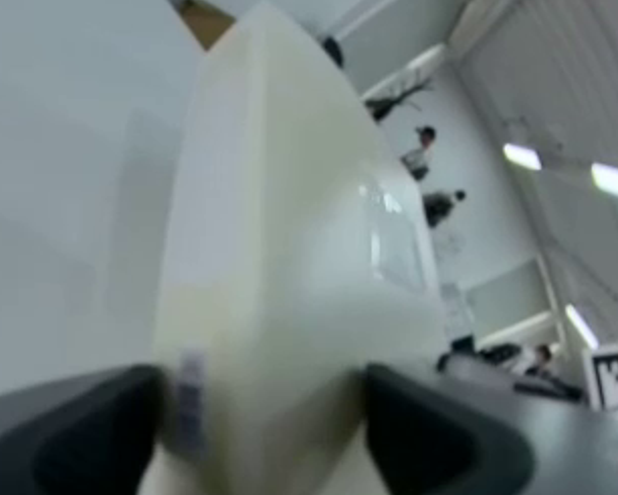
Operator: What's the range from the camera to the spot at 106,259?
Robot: 152 mm.
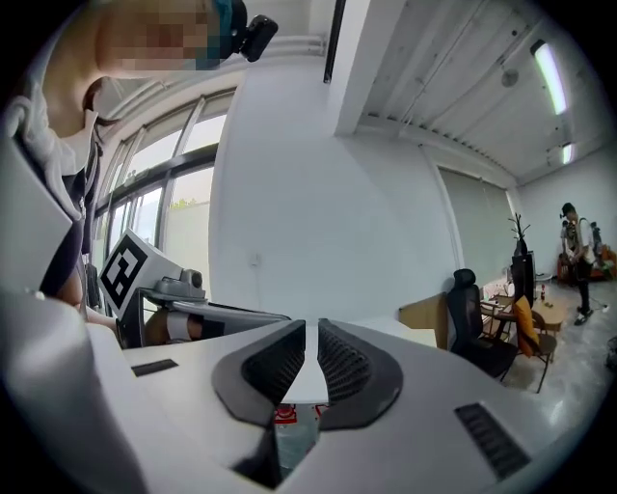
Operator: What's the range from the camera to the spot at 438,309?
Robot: 1014 mm.
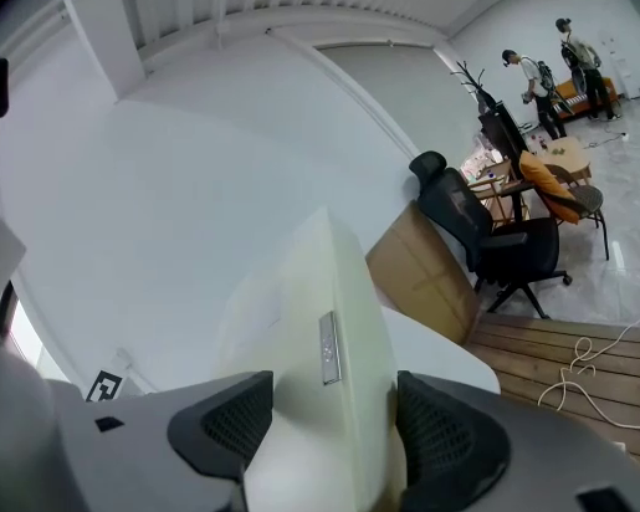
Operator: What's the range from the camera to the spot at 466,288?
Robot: 1103 mm.
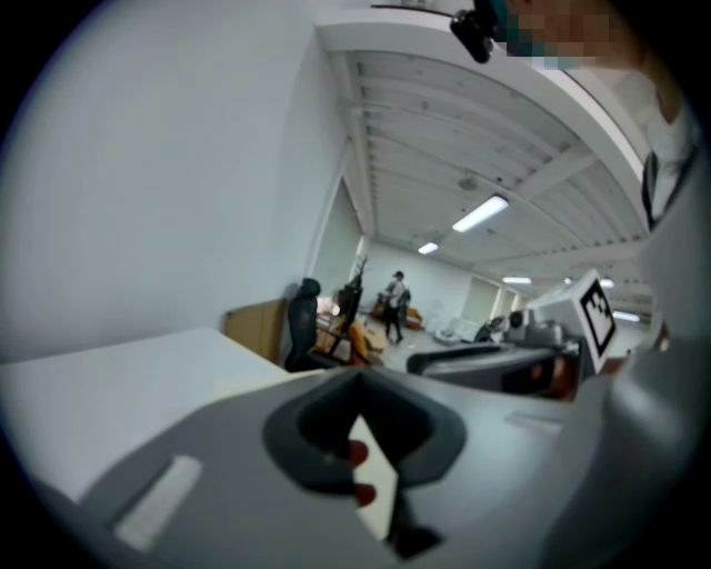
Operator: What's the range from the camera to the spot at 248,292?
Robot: 845 mm.
